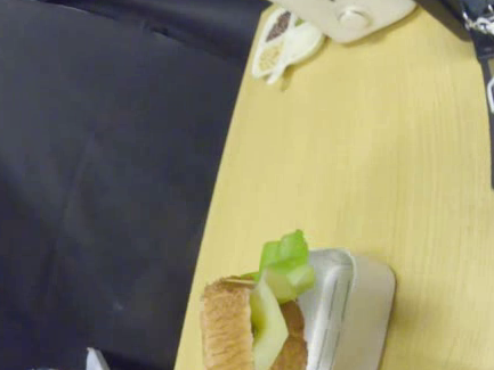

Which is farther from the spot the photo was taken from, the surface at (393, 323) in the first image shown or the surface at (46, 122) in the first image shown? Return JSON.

{"value": "surface at (46, 122) in the first image shown"}

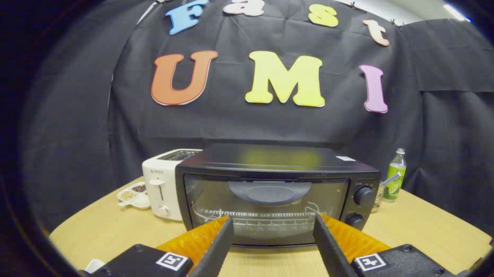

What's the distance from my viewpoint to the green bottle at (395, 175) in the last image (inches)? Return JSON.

{"value_in": 13.1}

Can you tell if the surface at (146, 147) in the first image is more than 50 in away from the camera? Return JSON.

{"value": false}

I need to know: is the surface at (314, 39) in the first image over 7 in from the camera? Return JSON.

{"value": true}

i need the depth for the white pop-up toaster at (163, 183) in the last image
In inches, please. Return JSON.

{"value_in": 11.9}

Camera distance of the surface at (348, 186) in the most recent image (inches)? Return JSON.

{"value_in": 8.0}

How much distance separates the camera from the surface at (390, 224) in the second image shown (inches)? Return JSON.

{"value_in": 9.5}

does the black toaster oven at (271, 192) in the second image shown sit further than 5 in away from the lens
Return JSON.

{"value": true}

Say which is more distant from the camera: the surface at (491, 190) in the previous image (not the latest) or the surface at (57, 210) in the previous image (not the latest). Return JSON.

{"value": "surface at (57, 210) in the previous image (not the latest)"}

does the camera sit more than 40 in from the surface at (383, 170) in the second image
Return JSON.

{"value": false}

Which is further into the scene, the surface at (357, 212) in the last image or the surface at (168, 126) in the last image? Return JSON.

{"value": "surface at (168, 126) in the last image"}

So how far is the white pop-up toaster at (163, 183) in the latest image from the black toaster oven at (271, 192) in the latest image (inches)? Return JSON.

{"value_in": 8.7}

